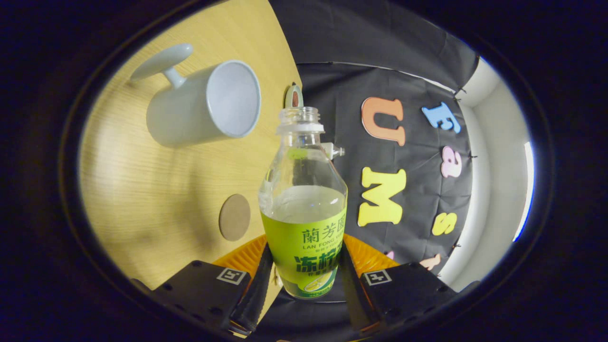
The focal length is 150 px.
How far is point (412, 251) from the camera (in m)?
0.69
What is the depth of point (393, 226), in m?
0.71
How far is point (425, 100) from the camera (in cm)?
68.0
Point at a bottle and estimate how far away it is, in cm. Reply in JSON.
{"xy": [302, 194], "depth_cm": 9.0}
